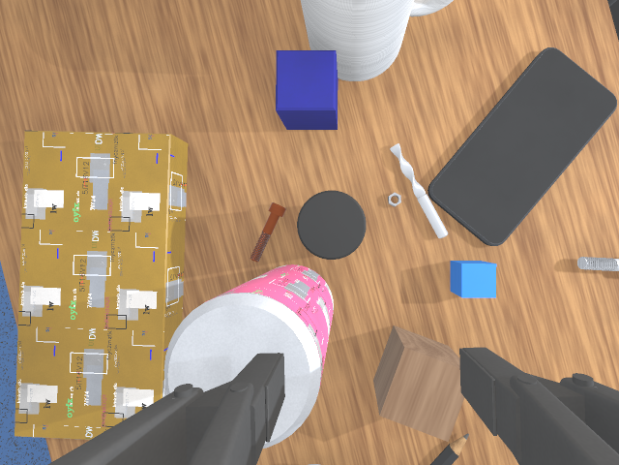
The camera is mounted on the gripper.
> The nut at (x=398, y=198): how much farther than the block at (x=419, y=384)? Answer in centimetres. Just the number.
4.3
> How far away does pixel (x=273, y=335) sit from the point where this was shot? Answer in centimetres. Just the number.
12.3
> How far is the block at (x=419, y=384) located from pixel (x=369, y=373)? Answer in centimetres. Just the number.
5.7
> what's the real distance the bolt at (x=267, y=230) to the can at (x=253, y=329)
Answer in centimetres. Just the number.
12.2
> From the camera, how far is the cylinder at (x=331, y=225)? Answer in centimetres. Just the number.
17.5
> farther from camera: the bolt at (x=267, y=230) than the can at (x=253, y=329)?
yes
